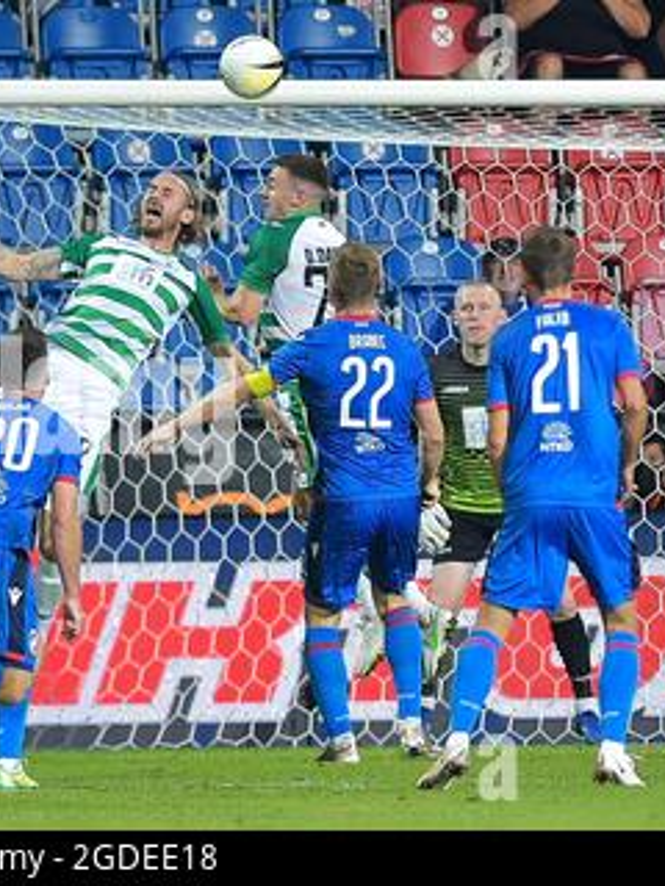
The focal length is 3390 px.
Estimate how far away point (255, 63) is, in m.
13.656
